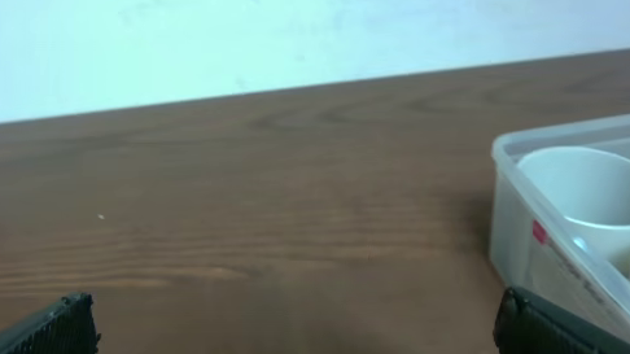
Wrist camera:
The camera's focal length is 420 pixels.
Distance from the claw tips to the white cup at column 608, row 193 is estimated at 25.6 centimeters.
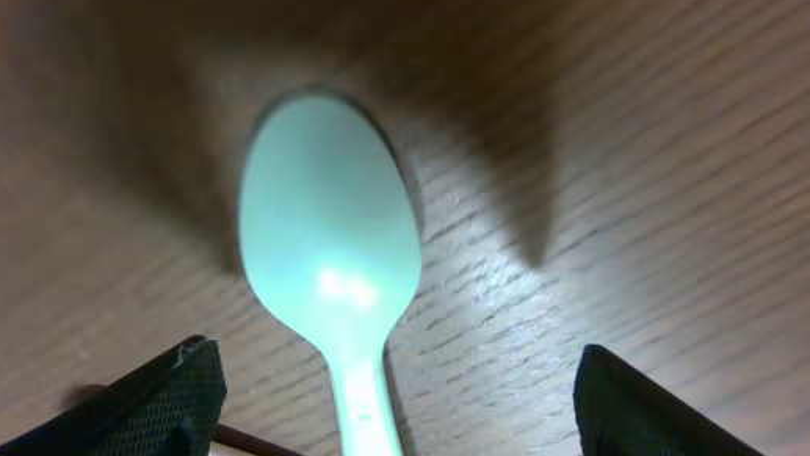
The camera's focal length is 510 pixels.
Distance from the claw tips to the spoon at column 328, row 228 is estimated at 3.1 centimeters.
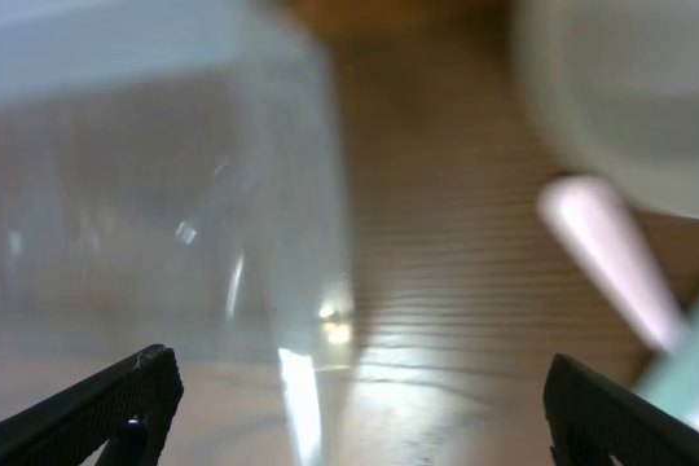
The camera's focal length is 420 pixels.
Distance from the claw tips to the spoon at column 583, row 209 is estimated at 12.9 centimeters.
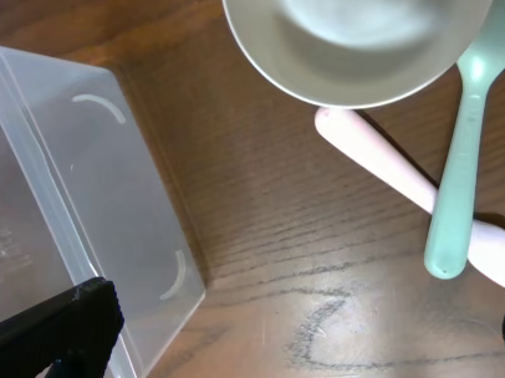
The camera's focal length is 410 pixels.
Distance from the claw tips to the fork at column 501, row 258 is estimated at 16.2 centimeters.
